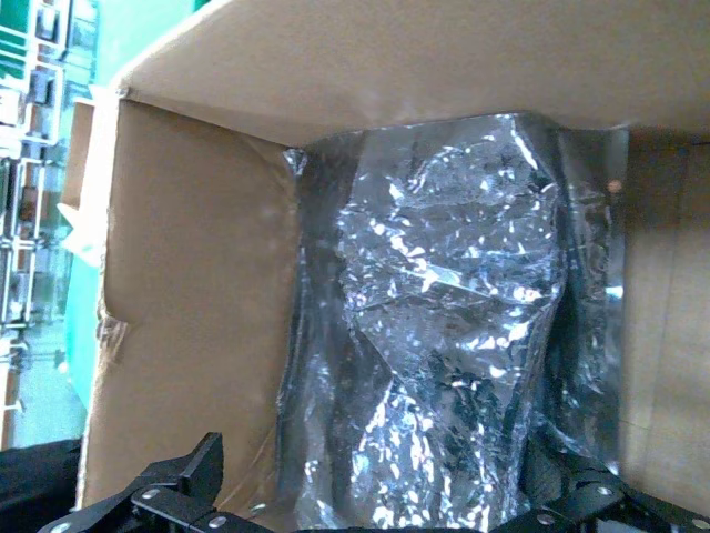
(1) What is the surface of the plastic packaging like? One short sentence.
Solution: It is shiny and crinkled, with many bright reflections.
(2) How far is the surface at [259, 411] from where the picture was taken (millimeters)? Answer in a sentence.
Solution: From the viewpoint of this photo, the surface at [259, 411] is 262mm away.
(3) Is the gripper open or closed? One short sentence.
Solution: The gripper is open, with its fingers spread apart.
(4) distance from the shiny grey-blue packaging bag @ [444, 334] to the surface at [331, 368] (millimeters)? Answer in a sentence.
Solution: From the shiny grey-blue packaging bag @ [444, 334] to the surface at [331, 368] it is 79mm.
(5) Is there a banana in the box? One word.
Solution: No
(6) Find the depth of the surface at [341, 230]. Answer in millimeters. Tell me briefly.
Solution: The depth of the surface at [341, 230] is 231mm.
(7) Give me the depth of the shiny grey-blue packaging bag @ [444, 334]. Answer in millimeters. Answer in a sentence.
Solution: From the lens, the shiny grey-blue packaging bag @ [444, 334] is about 185mm away.
